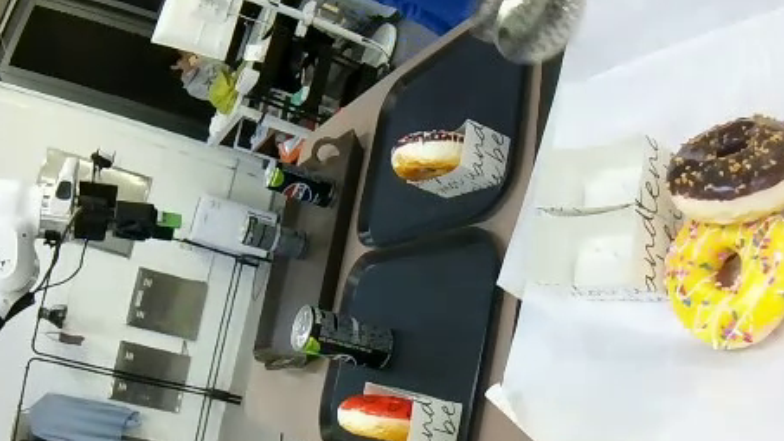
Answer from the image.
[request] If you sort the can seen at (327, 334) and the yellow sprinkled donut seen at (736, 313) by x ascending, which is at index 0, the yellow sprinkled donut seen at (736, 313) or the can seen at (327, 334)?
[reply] The can.
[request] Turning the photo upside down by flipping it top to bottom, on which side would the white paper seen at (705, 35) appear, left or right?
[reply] Right.
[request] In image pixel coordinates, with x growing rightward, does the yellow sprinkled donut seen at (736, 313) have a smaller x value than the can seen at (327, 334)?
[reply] No.
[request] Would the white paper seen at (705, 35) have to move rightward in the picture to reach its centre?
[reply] No.
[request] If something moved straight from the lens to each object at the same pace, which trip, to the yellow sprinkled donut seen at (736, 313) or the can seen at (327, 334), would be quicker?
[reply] The yellow sprinkled donut.
